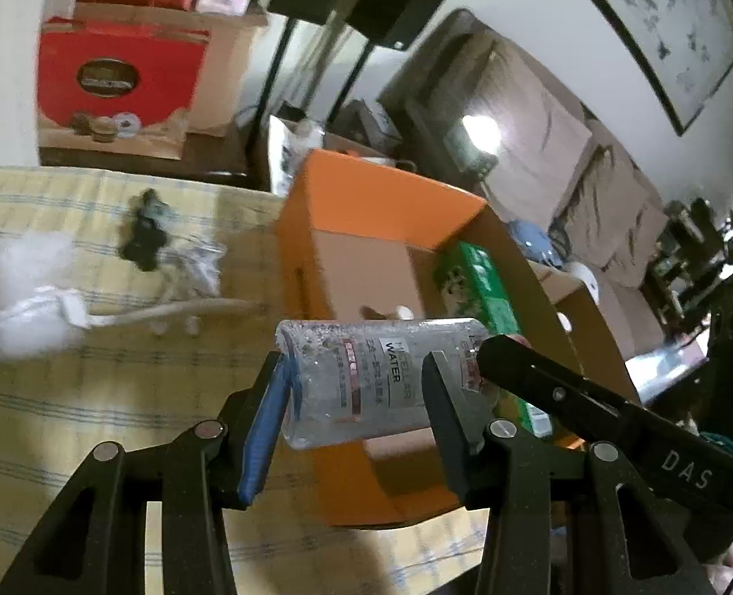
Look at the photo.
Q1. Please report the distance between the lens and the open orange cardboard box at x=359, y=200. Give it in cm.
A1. 35.5 centimeters.

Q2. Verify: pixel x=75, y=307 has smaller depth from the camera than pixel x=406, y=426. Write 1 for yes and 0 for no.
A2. 0

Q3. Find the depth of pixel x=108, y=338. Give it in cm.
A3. 20.7 centimeters.

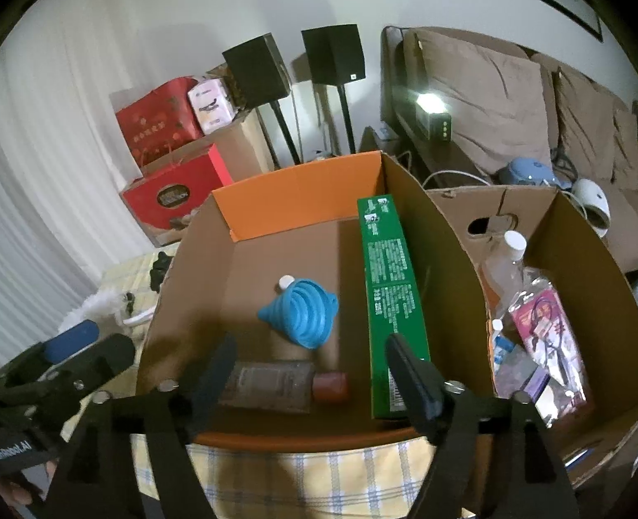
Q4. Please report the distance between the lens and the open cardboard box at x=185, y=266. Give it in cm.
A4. 24.6 centimeters.

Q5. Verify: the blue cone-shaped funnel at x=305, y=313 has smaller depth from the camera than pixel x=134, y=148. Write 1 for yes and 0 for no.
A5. 1

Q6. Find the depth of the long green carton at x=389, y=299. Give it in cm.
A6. 19.0 centimeters.

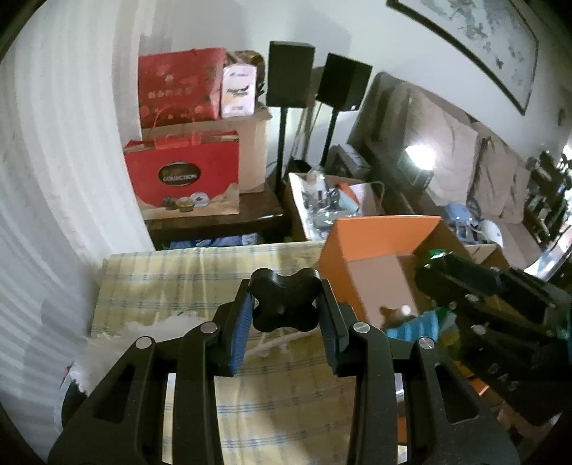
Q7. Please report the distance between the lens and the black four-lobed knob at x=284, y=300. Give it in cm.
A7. 10.6 centimeters.

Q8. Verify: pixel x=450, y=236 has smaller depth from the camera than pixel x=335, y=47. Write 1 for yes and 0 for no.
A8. 1

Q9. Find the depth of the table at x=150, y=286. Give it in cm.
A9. 27.8 centimeters.

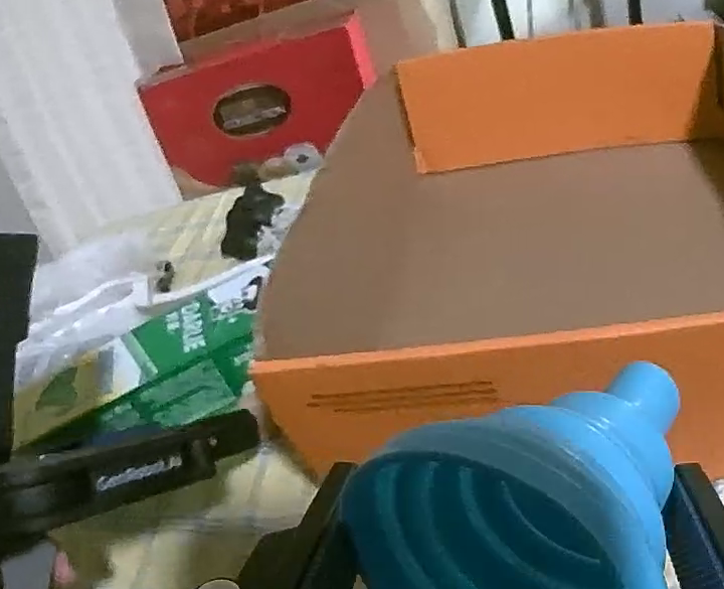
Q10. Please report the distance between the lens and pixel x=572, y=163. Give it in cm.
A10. 41.7 centimeters.

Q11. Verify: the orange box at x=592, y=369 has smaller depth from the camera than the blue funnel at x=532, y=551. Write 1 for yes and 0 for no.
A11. 0

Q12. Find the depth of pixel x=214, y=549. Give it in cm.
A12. 26.8 centimeters.

